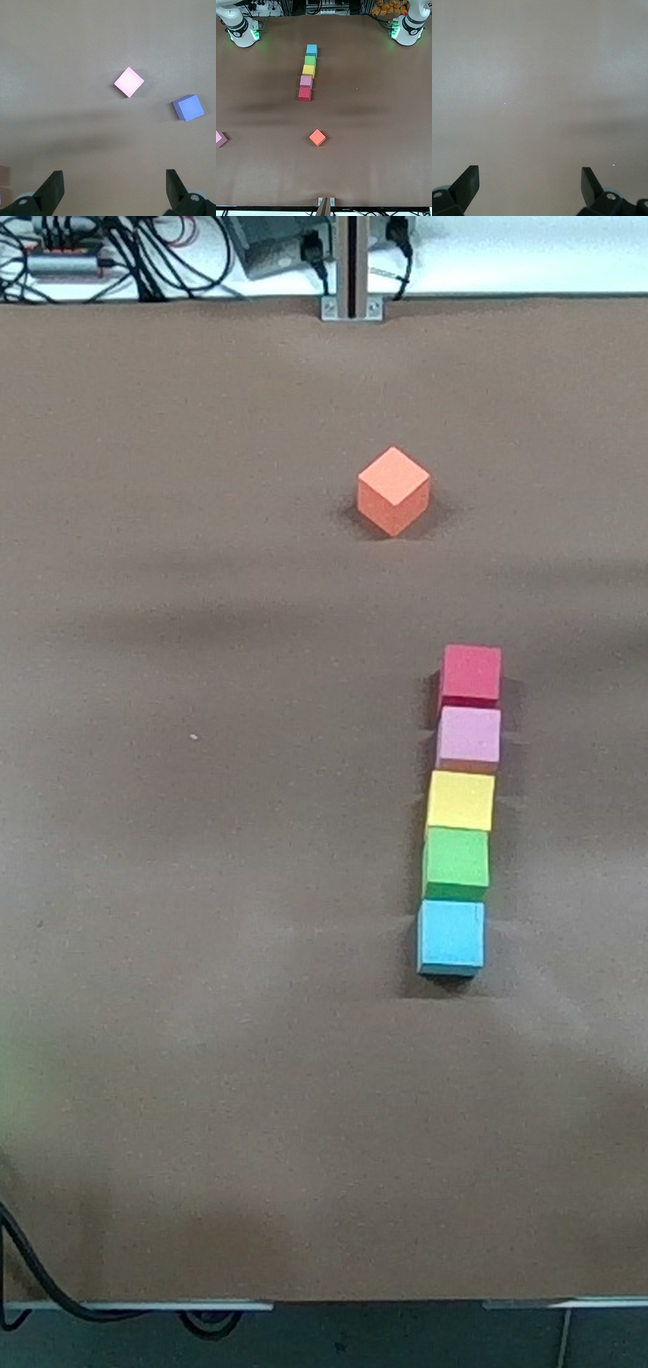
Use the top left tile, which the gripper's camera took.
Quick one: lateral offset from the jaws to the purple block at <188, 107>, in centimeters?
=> right by 19.0 centimeters
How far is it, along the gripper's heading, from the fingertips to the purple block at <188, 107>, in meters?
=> 0.334 meters
